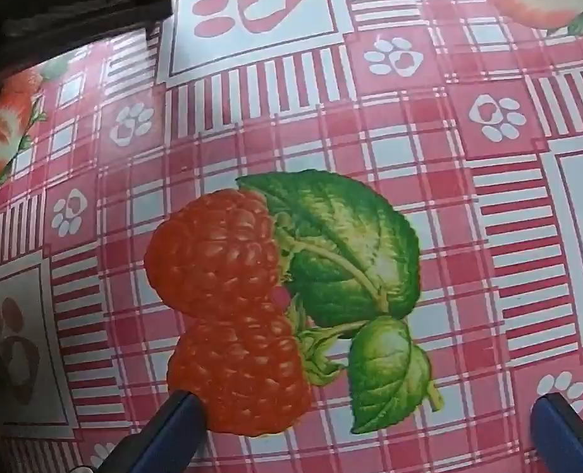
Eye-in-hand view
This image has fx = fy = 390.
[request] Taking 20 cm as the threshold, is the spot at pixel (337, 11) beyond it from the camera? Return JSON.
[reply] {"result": false}
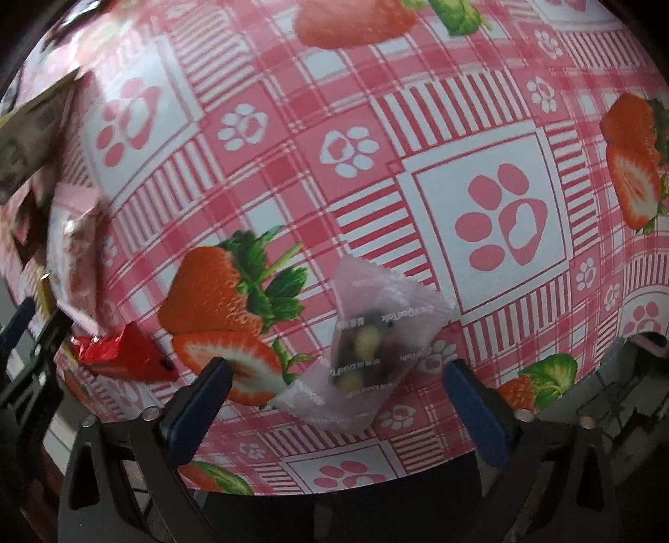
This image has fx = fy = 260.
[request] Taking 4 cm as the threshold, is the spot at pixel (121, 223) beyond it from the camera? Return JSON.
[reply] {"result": true}
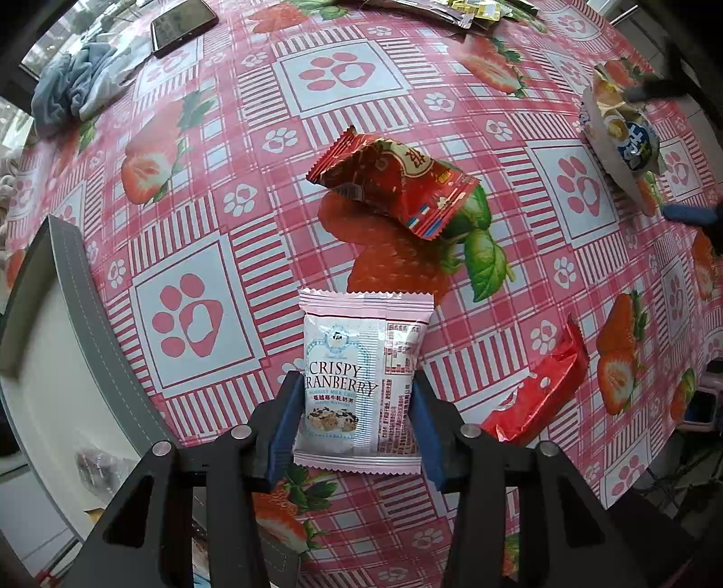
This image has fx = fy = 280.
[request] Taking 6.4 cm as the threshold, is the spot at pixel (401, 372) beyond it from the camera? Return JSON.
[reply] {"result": true}
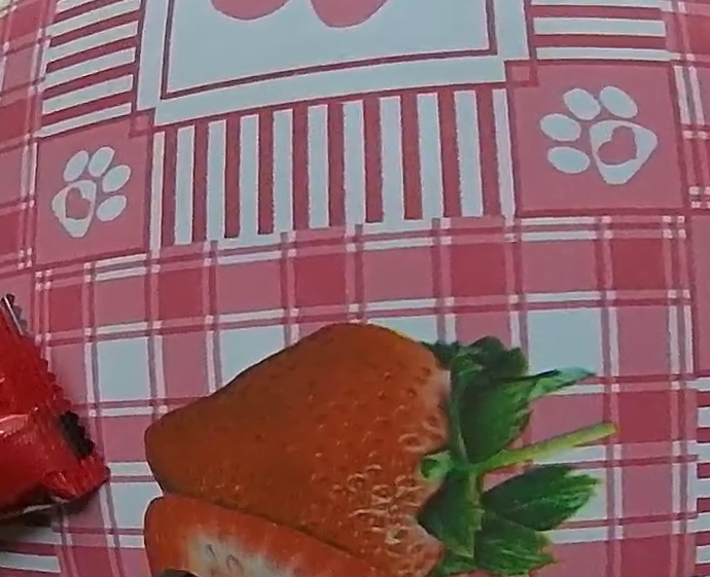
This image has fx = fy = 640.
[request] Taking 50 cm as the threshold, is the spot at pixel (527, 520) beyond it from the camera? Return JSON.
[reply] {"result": false}
